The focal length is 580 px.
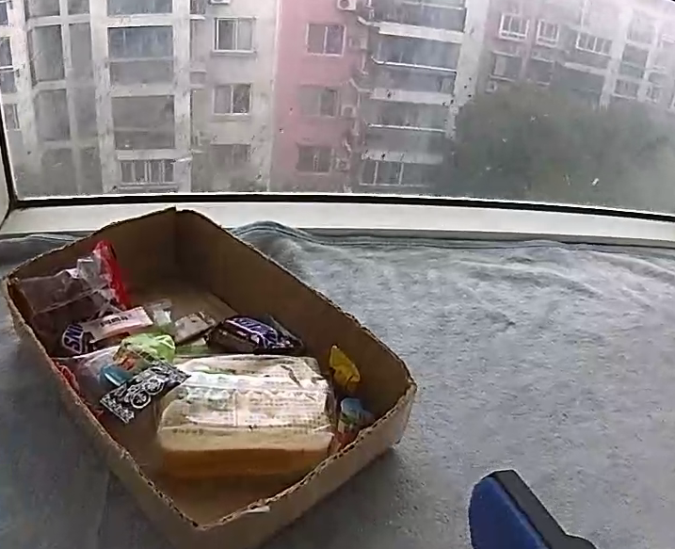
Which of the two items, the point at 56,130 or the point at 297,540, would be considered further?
the point at 56,130

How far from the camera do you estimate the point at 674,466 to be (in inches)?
15.20

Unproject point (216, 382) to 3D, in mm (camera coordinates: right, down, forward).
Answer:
(-71, 65, 338)

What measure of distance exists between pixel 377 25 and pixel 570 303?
316 mm

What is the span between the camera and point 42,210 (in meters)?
0.514

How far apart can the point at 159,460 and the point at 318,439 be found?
0.316 ft

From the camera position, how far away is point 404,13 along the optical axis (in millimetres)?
494

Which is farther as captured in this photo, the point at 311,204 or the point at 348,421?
the point at 311,204

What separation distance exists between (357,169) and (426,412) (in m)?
0.273

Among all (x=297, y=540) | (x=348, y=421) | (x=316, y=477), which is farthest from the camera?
(x=348, y=421)

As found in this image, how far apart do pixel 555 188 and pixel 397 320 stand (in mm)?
295

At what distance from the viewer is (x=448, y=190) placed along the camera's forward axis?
61.4cm

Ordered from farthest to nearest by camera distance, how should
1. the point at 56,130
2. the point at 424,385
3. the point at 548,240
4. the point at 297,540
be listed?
the point at 548,240 > the point at 56,130 > the point at 424,385 > the point at 297,540

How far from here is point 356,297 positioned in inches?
19.76

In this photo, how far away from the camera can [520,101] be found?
1.863ft

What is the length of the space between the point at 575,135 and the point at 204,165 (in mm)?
406

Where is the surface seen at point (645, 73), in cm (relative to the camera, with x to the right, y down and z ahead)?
(36.1, -22.7, 57.0)

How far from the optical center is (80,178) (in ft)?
1.702

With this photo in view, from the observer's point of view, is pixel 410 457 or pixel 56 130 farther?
pixel 56 130

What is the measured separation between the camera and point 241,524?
254 millimetres

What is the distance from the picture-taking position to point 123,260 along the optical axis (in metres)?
0.444

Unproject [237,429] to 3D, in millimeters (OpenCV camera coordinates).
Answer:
(-54, 86, 310)

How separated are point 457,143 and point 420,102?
63 mm
